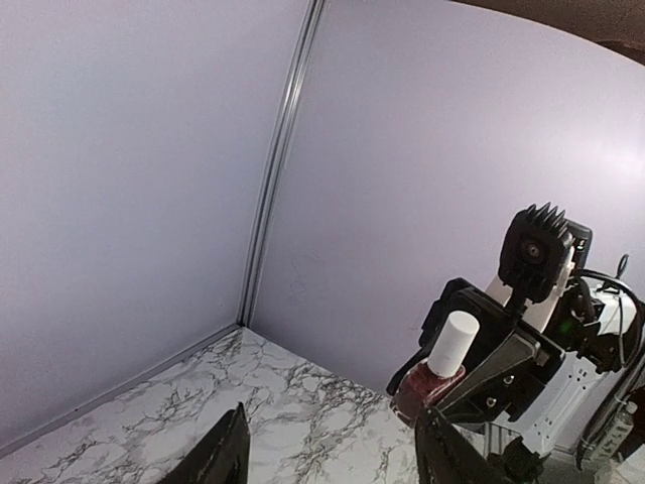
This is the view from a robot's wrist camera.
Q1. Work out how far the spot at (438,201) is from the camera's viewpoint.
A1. About 0.701 meters.

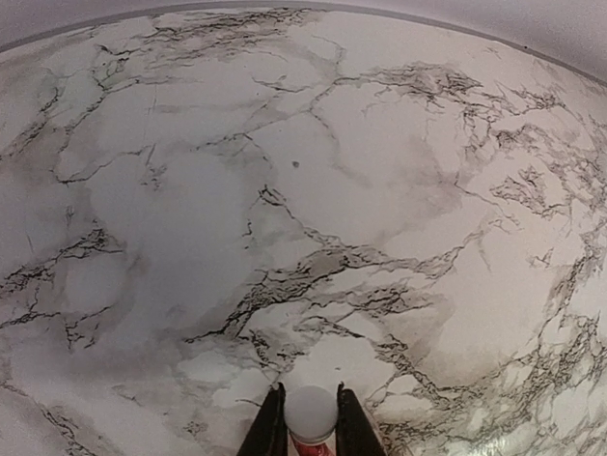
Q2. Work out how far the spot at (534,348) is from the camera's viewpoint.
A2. About 0.172 meters.

